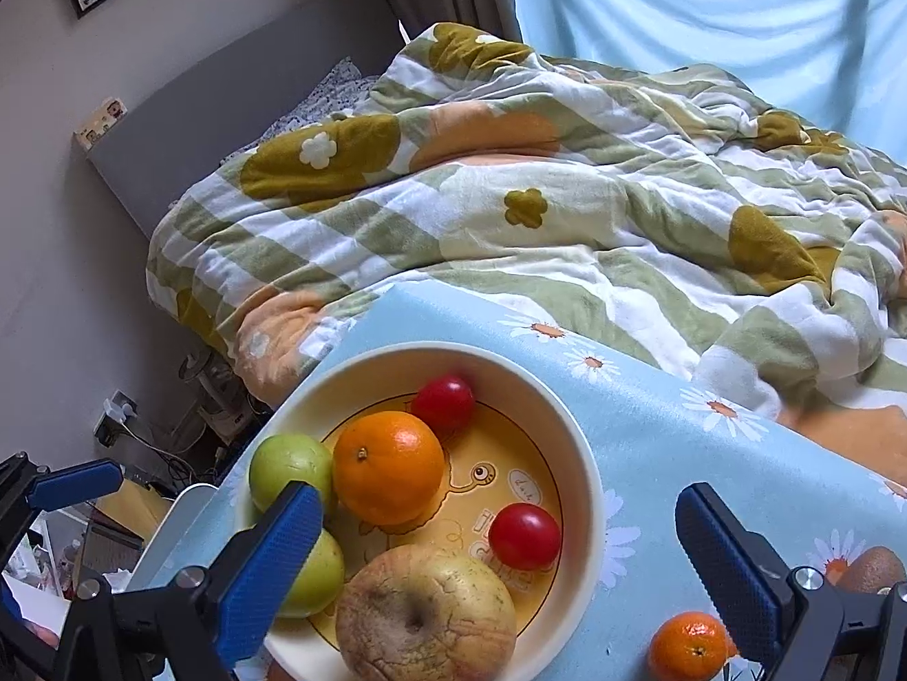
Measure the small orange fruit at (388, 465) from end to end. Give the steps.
True size ≈ 5.6 cm
Opposite edges: (388, 411), (388, 525)
Apparent size = 525 - 411 = 114 px
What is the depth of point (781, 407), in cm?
34.2
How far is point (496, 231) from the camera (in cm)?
60.1
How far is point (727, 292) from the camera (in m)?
0.489
